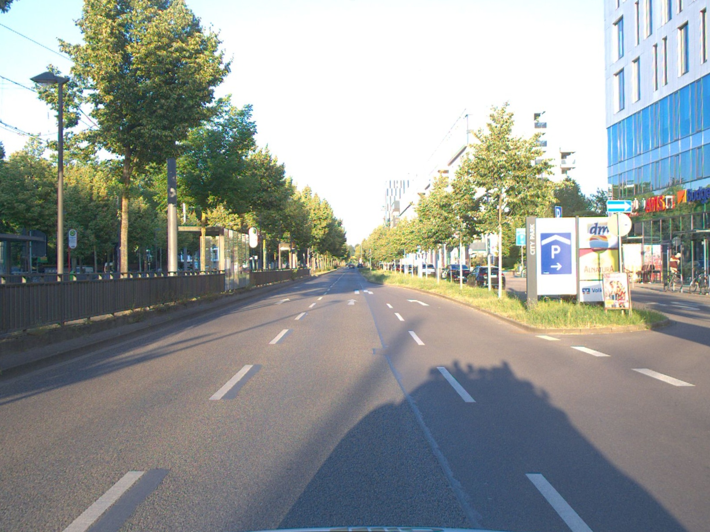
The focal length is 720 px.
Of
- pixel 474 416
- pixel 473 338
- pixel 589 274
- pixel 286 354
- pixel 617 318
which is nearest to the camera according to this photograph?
pixel 474 416

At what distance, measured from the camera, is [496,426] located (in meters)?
6.98

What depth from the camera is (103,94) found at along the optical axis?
17686mm

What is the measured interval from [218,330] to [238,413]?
923cm

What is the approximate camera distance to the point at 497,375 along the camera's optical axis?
33.3 feet

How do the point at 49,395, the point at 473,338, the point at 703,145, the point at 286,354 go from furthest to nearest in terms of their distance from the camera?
the point at 703,145 > the point at 473,338 > the point at 286,354 > the point at 49,395

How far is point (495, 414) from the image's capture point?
24.1 ft

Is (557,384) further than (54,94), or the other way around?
(54,94)

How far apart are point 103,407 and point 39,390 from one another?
1508mm

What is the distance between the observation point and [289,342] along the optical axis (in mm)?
13949

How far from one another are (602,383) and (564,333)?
762cm

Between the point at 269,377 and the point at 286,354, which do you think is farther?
the point at 286,354

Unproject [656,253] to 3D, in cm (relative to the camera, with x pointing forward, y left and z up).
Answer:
(4691, -1968, 75)

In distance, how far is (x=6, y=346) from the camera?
10.7m

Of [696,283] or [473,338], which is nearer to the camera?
[473,338]

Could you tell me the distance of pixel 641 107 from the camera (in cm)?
4664

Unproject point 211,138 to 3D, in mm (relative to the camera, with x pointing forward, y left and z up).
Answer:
(27968, 5606, 4755)

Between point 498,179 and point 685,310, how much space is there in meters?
8.31

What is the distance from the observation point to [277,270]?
49.8 metres

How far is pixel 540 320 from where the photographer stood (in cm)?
1834

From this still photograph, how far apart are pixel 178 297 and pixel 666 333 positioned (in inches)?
534

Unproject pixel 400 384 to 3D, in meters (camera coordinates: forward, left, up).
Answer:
(9.30, -0.59, -1.46)

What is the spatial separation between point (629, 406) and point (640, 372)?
2.46 meters
